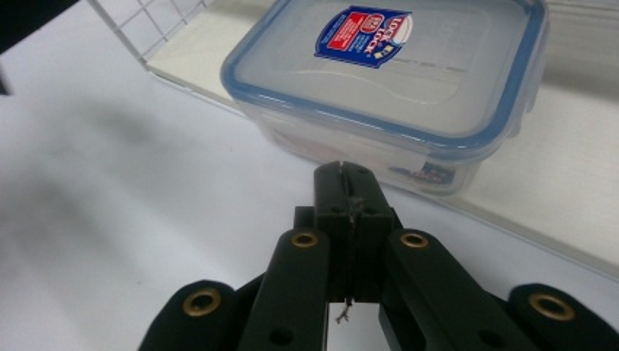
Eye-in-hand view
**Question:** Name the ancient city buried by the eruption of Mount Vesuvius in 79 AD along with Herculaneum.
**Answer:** Pompeii

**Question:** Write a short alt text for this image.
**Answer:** A black robotic gripper is in front of a clear food container with a blue-edged lid.

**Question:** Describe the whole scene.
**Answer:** A black gripper with brass-colored rings at its joints reaches toward a clear plastic container with a blue-rimmed lid. The container sits on a pale, flat surface with part of a white wire grid behind it. A white surface fills much of the left side.

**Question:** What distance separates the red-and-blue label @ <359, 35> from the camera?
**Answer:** 13.9 cm

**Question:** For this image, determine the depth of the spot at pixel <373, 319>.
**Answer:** 13.8 cm

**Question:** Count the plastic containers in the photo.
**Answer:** There is one plastic container.

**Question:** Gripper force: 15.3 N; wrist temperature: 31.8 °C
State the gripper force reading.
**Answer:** The gripper force is 15.3 N.

